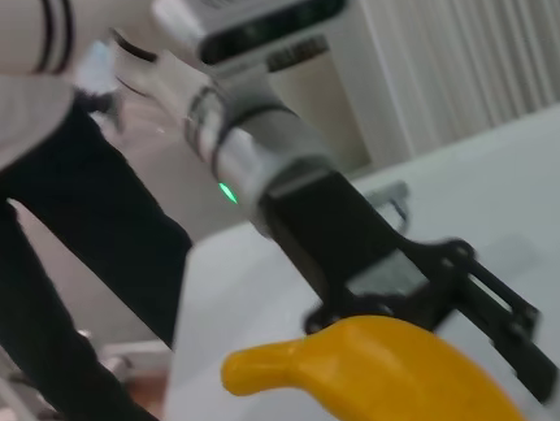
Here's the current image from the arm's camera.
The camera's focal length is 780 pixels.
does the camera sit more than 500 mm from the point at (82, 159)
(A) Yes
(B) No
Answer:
A
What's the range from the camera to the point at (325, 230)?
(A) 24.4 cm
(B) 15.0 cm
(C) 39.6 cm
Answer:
C
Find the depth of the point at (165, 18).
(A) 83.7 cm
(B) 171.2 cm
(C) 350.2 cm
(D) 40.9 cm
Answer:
D
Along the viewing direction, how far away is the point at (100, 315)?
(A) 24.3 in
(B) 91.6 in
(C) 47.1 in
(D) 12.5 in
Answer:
B
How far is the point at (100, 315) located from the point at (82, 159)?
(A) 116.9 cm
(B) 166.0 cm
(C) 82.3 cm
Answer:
A
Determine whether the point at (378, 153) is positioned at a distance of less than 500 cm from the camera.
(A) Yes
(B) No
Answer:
A
